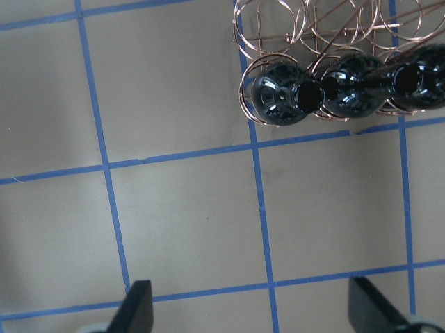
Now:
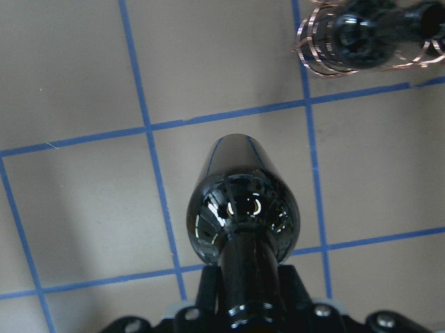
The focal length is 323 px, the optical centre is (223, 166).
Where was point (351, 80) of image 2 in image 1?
[294, 127]
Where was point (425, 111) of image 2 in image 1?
[365, 157]
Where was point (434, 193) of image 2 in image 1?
[376, 234]
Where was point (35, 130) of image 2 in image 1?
[0, 164]
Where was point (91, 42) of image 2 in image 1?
[56, 87]
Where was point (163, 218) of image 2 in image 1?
[117, 251]
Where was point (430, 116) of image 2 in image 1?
[370, 162]
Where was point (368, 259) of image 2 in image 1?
[315, 297]
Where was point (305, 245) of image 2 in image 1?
[252, 281]
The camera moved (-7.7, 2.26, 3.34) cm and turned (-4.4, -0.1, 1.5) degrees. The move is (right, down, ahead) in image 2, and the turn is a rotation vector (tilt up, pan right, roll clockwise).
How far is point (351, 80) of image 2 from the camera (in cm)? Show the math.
In image 1: (294, 127)
Lens distortion: small
Corrected for the turn = (294, 127) rotated by (4.4, 0.1, -1.5) degrees = (294, 100)
Disparity in x = 294 - 351 = -57 px
Pixels from centre = 294 - 223 = 71 px
Depth = (focal length * move right - pixels from centre * move ahead) / disparity = (323 * (-7.7) - 71 * 3.34) / (-57) = (-2487.1 - 237.14) / (-57) = -2724.24 / (-57) = 47.8 cm
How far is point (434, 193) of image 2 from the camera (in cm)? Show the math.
In image 1: (376, 234)
Lens distortion: small
Corrected for the turn = (376, 234) rotated by (4.4, 0.1, -1.5) degrees = (376, 205)
Disparity in x = 376 - 434 = -58 px
Pixels from centre = 376 - 223 = 153 px
Depth = (focal length * move right - pixels from centre * move ahead) / disparity = (323 * (-7.7) - 153 * 3.34) / (-58) = (-2487.1 - 511.02) / (-58) = -2998.12 / (-58) = 51.7 cm
